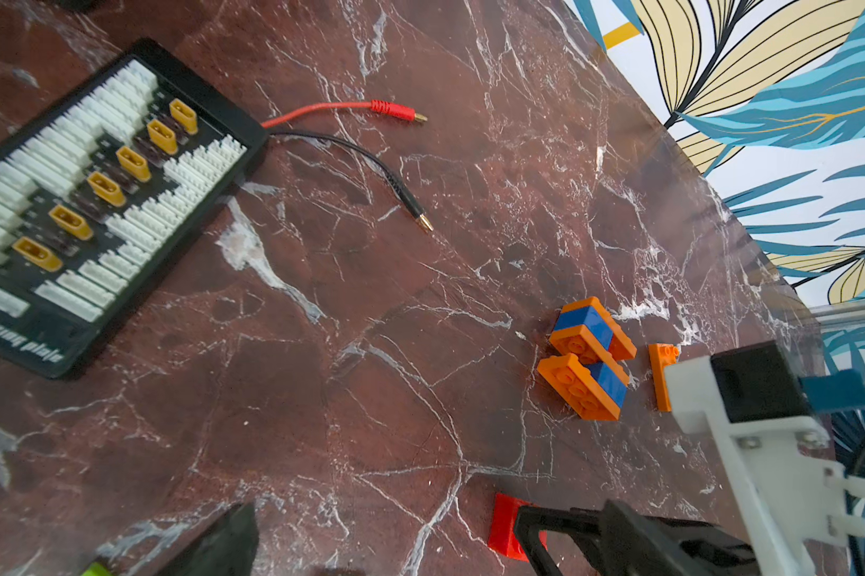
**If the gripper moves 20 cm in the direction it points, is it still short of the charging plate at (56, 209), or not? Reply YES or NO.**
NO

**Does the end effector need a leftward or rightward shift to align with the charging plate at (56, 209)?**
left

